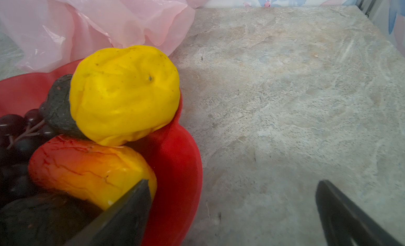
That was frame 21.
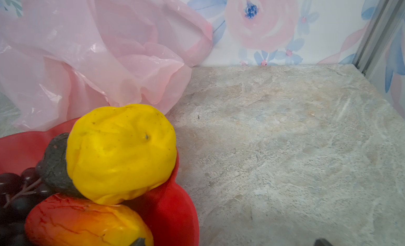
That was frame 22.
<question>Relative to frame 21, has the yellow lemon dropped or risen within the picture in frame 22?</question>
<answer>dropped</answer>
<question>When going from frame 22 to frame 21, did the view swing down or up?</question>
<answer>down</answer>
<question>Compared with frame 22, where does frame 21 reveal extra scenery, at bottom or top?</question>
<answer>bottom</answer>
